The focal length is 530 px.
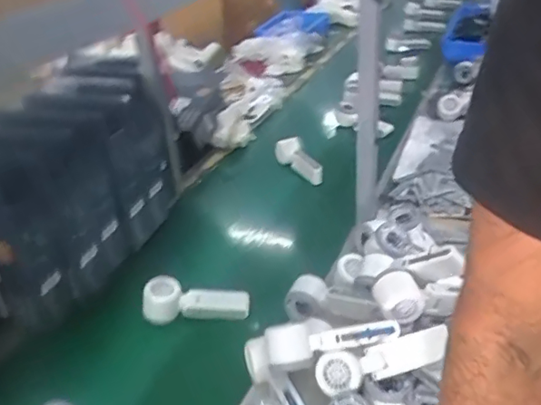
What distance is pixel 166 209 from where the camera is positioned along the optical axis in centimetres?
113.8

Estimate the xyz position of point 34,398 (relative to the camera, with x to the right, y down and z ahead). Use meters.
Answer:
(-0.324, 0.269, 0.733)

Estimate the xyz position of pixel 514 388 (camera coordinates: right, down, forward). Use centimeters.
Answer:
(15.9, 12.1, 34.7)

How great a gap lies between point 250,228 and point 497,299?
3.572 ft

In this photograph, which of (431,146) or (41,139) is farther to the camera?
(431,146)

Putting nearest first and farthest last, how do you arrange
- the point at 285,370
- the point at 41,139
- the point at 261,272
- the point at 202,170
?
the point at 285,370, the point at 41,139, the point at 202,170, the point at 261,272

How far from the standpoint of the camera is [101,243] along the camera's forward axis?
0.910 m

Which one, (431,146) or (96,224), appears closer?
(96,224)

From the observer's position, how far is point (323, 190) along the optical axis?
1.513m

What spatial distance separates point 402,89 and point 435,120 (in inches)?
10.51

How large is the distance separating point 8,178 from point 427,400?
62.3 cm

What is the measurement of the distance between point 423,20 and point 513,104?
7.658ft

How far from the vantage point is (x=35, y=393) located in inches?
29.11

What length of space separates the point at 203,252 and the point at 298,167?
0.313 meters

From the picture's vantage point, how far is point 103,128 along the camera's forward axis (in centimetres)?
86.5

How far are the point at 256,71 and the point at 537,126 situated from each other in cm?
167.9

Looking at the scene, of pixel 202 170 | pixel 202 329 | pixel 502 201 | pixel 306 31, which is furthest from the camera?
pixel 306 31

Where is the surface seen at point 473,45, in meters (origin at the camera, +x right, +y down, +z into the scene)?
(0.714, -0.553, 1.860)

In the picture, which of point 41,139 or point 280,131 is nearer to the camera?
point 41,139

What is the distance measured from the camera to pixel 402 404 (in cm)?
61.2

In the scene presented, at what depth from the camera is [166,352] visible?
0.804m

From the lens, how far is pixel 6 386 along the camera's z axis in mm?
750

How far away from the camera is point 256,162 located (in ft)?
4.534
